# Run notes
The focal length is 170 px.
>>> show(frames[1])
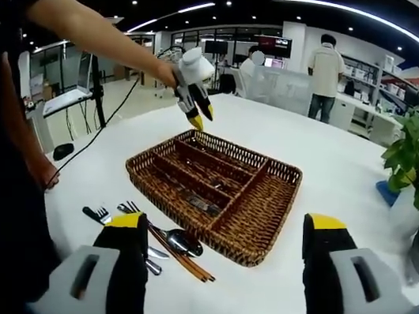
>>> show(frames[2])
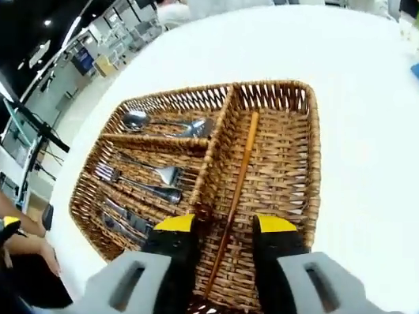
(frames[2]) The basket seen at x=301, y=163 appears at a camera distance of 6.2 in.
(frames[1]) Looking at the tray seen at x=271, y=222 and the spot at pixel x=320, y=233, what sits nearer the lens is the spot at pixel x=320, y=233.
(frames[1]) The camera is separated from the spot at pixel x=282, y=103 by 40.7 in.
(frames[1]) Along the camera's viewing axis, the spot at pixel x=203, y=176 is 16.3 in out.
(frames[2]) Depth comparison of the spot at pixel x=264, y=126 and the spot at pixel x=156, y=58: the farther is the spot at pixel x=156, y=58.
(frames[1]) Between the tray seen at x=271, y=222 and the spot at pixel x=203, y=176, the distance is 7.7 in.
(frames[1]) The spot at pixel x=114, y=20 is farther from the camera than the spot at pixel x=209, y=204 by 122.1 in.
